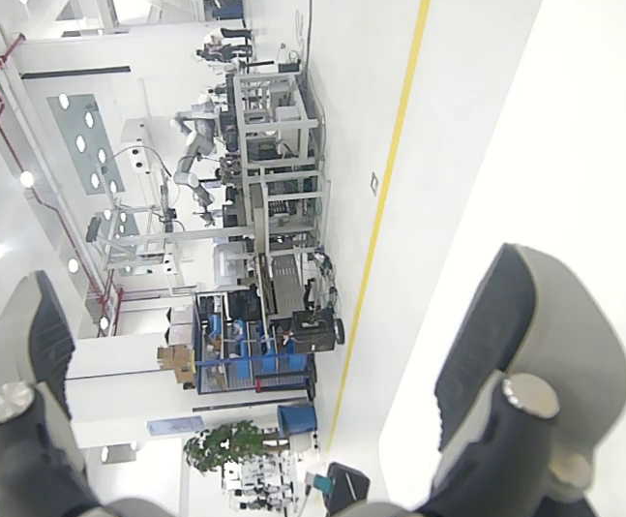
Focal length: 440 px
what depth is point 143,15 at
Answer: It's roughly 538.4 cm from the lens.
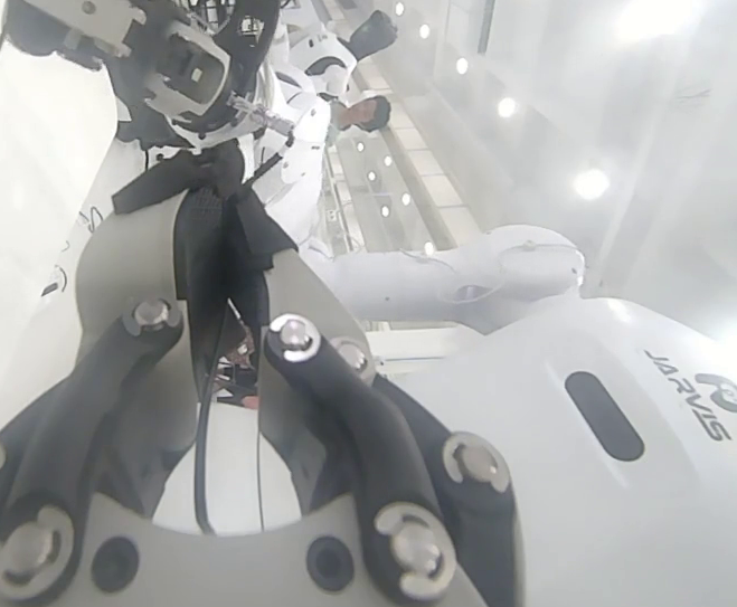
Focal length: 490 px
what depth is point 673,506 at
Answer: It's roughly 39.9 cm from the lens.
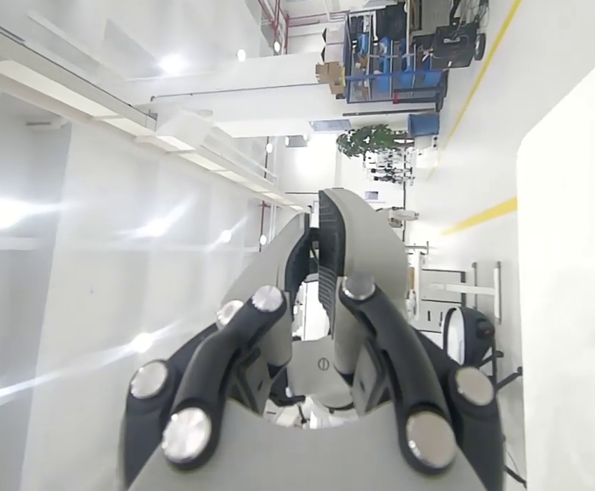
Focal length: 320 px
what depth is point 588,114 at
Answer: It's roughly 34.3 cm from the lens.
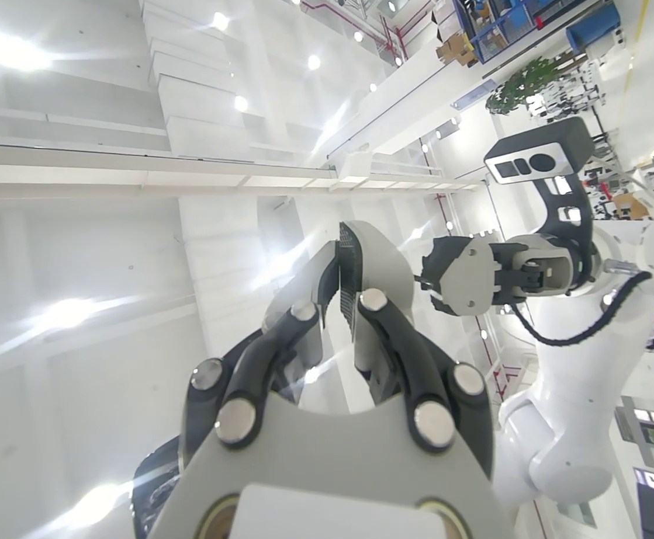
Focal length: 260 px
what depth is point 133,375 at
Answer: It's roughly 401.9 cm from the lens.
